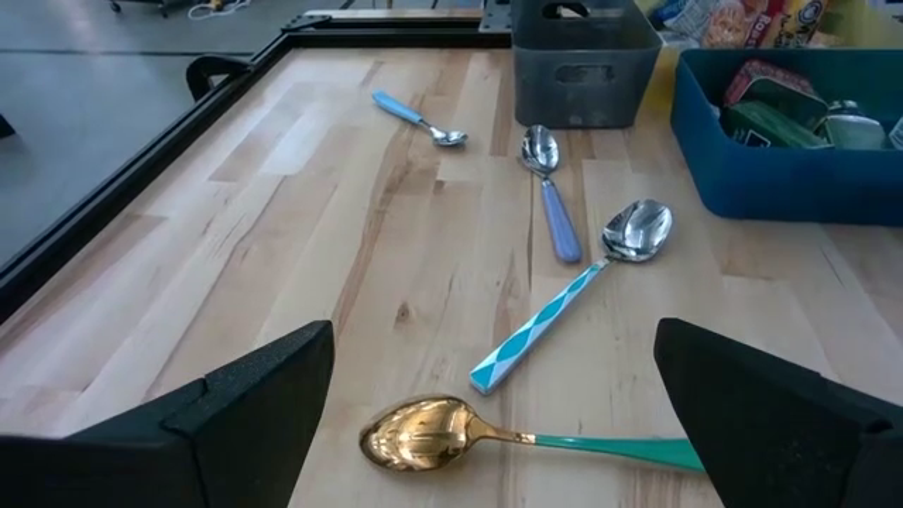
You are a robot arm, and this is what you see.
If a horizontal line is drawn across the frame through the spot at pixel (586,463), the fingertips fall above it.
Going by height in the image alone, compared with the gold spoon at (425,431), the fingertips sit higher.
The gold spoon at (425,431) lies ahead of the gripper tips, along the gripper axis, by 0.094 metres.
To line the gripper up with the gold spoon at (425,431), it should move 0.026 metres to the left and 0.109 metres down.
